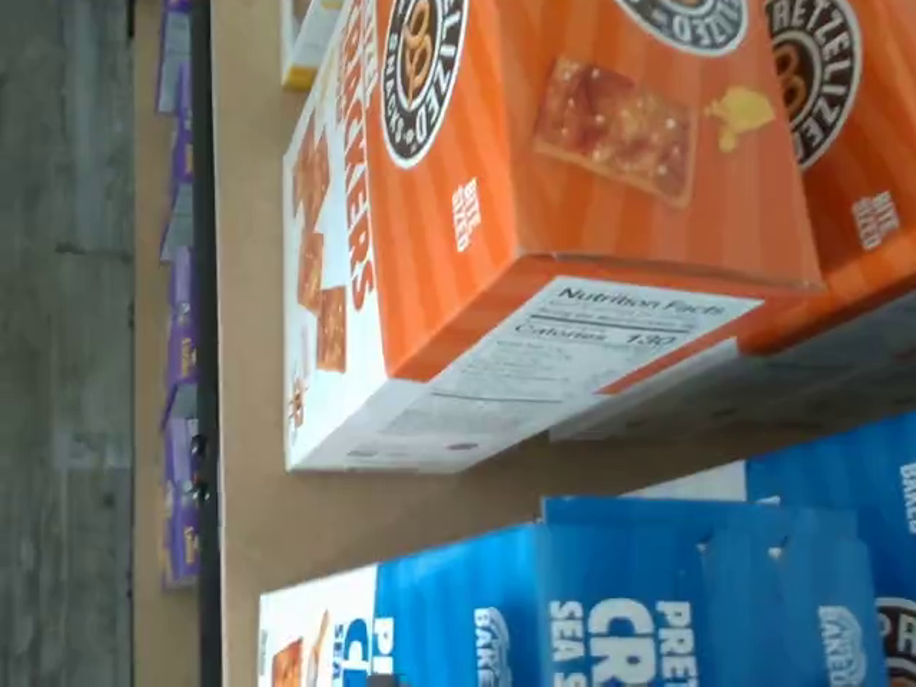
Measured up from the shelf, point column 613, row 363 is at 0.157 m.
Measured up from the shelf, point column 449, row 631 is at 0.176 m.
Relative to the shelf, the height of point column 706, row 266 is 0.210 m.
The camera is 0.337 m above the shelf.
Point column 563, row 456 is 0.000 m above the shelf.
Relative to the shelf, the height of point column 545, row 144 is 0.210 m.
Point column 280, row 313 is 0.000 m above the shelf.
